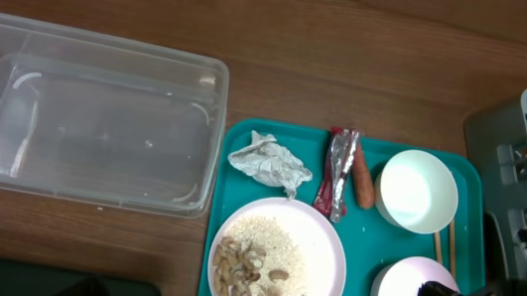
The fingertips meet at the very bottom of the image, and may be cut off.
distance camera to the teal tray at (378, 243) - 0.475 meters
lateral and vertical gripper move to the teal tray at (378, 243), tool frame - Right by 0.169 meters and down by 0.222 meters
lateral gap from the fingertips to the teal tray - Right by 0.169 meters
